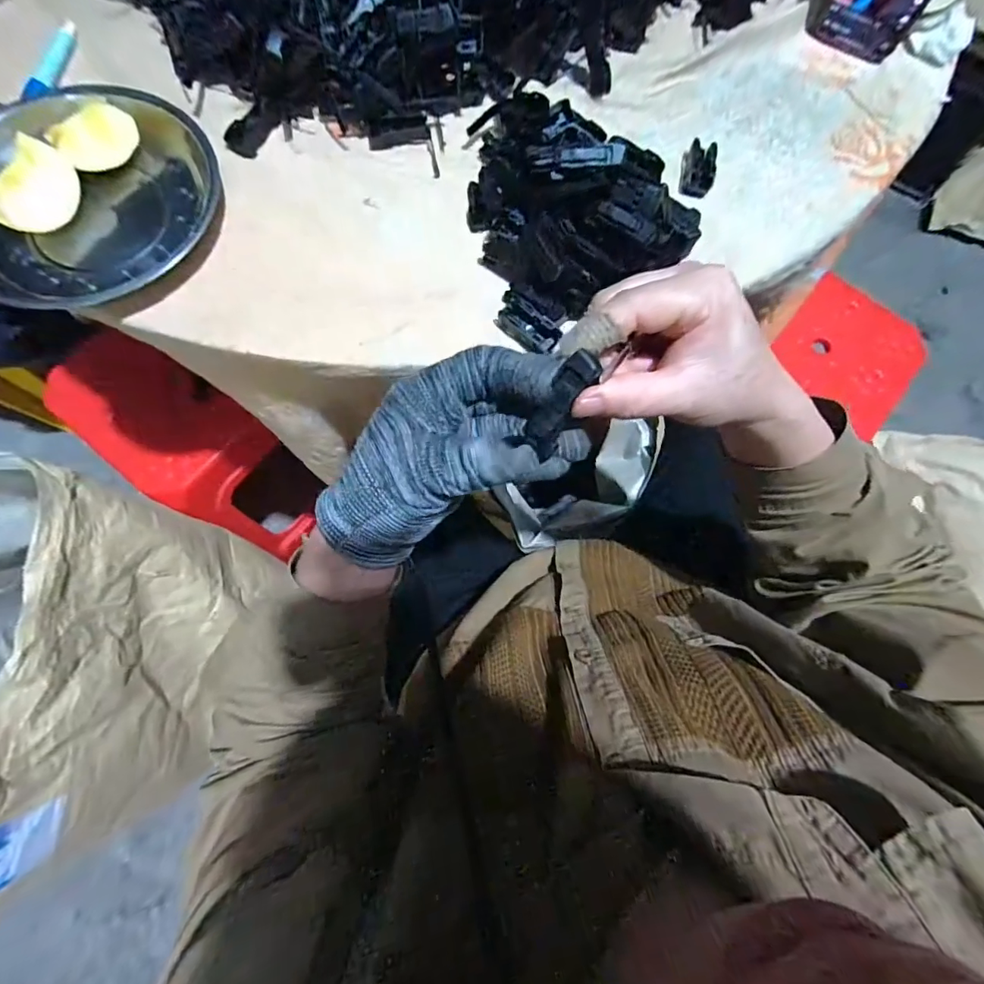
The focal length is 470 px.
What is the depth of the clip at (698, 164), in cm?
37.5
